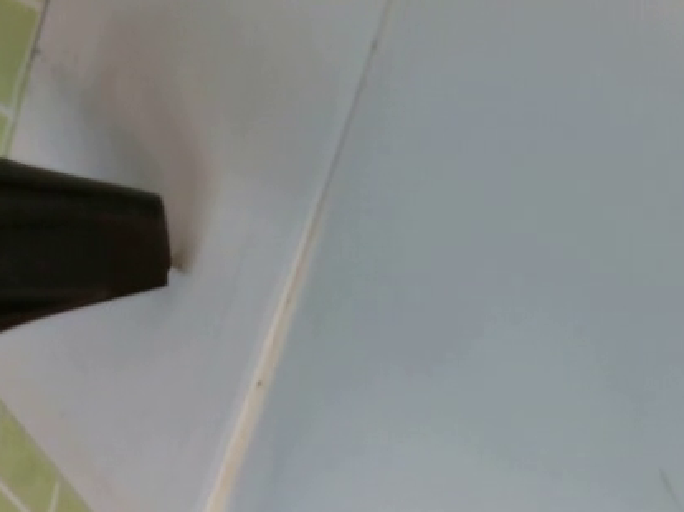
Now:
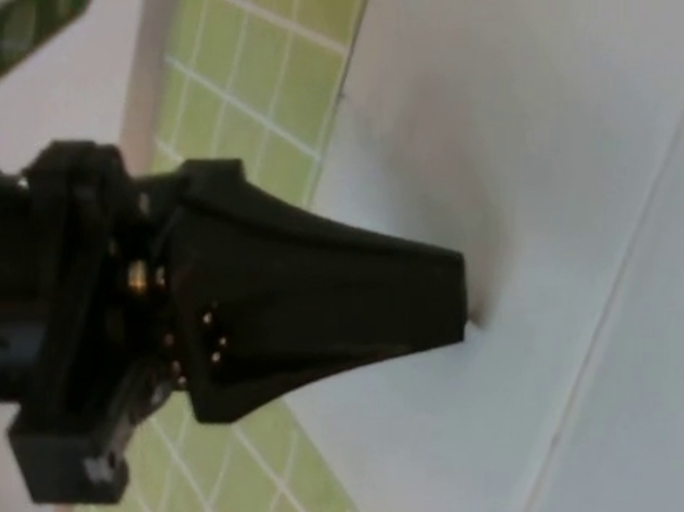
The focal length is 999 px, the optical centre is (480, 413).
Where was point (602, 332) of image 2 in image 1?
[300, 272]
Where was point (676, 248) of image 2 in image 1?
[363, 185]
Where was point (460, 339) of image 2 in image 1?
[162, 284]
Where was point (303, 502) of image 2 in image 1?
[8, 479]
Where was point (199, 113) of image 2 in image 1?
out of view
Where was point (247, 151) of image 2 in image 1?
out of view
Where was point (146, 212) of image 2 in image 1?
out of view
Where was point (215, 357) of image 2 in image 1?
out of view
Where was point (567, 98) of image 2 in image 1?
[259, 45]
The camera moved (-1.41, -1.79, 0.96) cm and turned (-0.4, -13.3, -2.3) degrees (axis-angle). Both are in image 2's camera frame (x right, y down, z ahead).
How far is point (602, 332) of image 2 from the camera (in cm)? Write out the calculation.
Same point in image 1: (300, 272)
Lens distortion: small
With the camera's turn undone = (300, 272) rotated by (0.4, 13.3, 2.3) degrees = (540, 264)
Disparity in y = 264 - 332 = -68 px
Pixels from centre = 264 - 413 = -149 px
Depth = (focal length · move down - pixels from centre · move ahead) / disparity = (999 · (-1.79) - (-149) · 0.96) / (-68) = (-1788.21 - (-143.04)) / (-68) = -1645.17 / (-68) = 24.2 cm
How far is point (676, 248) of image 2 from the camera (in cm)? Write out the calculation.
Same point in image 1: (363, 185)
Lens distortion: small
With the camera's turn undone = (363, 185) rotated by (0.4, 13.3, 2.3) degrees = (605, 178)
Disparity in x = 605 - 676 = -71 px
Pixels from centre = 605 - 480 = 125 px
Depth = (focal length · move right - pixels from centre · move ahead) / disparity = (999 · (-1.41) - 125 · 0.96) / (-71) = (-1408.59 - 120) / (-71) = -1528.59 / (-71) = 21.5 cm
